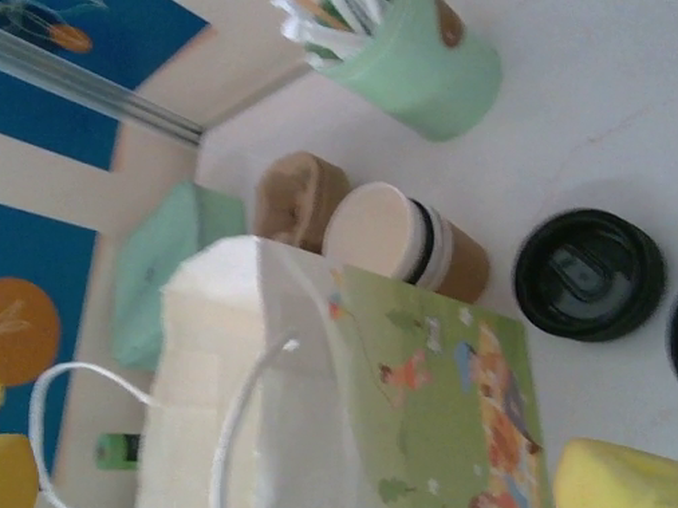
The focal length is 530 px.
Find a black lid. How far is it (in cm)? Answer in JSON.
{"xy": [590, 274], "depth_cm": 36.4}
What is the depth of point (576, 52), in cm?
44.3
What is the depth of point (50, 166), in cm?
84.8
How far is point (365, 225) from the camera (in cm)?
40.4
